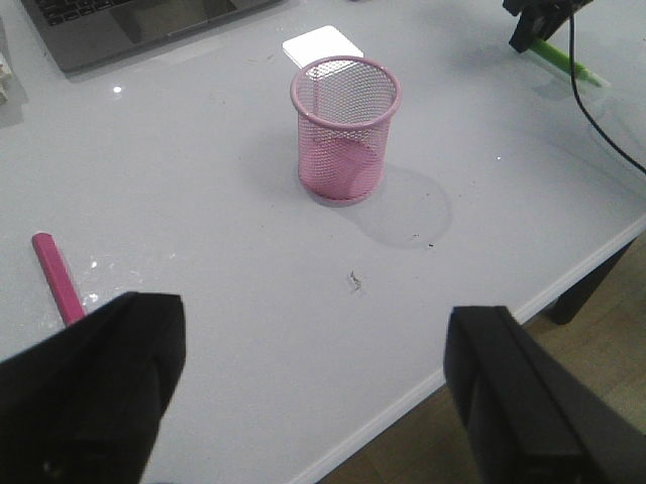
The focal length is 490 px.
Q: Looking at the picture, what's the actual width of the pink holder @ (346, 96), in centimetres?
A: 7.4 cm.
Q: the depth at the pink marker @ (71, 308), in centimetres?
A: 37.9 cm.
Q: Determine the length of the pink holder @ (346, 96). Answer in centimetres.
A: 12.5 cm.
